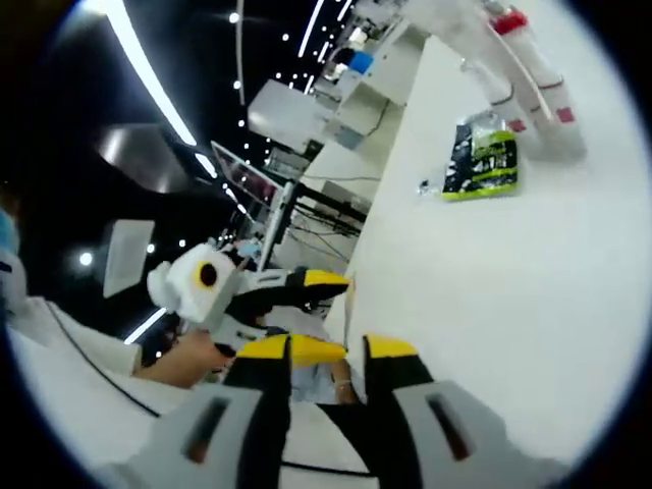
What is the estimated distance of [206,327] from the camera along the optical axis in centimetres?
17.0

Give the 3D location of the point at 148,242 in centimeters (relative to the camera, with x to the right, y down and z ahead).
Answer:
(-252.8, 1.5, 221.7)

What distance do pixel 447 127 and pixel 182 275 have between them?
0.433 metres

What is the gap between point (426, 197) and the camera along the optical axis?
300mm

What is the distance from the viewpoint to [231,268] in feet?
0.676

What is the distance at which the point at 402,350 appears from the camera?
0.293 ft

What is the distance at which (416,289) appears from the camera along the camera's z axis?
0.249m

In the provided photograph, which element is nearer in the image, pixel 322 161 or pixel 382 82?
pixel 322 161

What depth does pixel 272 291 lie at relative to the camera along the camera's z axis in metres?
0.210

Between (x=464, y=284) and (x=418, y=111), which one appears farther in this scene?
(x=418, y=111)

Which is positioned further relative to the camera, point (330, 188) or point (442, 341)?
point (330, 188)

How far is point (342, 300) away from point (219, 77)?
151.00 inches

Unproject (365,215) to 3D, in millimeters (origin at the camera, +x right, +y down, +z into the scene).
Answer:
(145, -102, 812)

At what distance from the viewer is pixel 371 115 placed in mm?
3165

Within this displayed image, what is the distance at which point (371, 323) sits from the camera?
0.303m

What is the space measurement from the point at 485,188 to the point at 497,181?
1.9 cm

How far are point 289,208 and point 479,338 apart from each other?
0.526 metres

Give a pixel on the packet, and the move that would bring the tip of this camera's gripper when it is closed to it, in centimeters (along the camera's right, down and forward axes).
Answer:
(483, 163), offset (17.9, -15.1, 6.9)

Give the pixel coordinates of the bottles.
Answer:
(523,58)
